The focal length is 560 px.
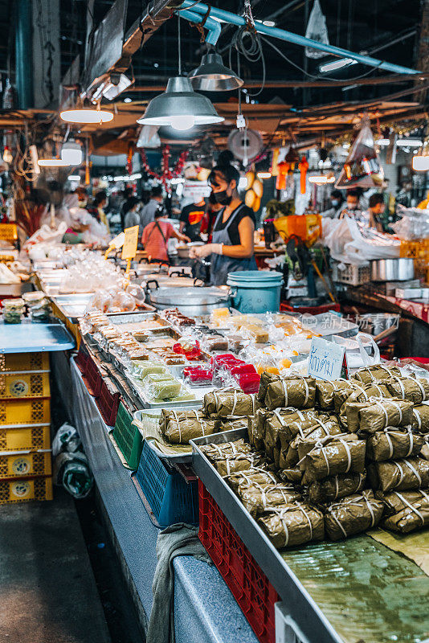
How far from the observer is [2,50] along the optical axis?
18.5 m

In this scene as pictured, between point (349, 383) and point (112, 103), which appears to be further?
point (112, 103)

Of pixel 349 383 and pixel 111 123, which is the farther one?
pixel 111 123

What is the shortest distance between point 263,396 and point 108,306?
2810 millimetres

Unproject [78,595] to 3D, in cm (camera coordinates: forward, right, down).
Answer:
(303, -73, 147)

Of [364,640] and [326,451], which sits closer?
[364,640]

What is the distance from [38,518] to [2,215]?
12704 millimetres

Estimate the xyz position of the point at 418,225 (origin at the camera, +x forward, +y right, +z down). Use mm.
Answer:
(5938, 2147, -1012)

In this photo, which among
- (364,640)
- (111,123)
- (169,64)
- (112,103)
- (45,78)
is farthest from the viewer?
(169,64)

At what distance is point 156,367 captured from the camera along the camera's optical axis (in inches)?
102

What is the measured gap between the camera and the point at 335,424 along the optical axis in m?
1.52

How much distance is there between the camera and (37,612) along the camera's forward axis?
9.43 feet

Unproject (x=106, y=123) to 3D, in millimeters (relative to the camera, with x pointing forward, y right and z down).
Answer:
(8242, -1581, -2898)

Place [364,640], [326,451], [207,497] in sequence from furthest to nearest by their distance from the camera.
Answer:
[207,497] → [326,451] → [364,640]

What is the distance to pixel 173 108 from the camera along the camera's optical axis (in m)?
3.12

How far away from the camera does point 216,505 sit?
1597 millimetres

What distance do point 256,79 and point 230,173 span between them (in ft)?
49.2

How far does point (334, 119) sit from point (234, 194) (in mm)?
4256

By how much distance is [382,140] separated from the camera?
10062mm

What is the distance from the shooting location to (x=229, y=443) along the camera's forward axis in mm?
1753

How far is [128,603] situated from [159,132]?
745cm

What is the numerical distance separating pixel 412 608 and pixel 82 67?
8.05 m

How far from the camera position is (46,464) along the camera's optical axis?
13.0 feet
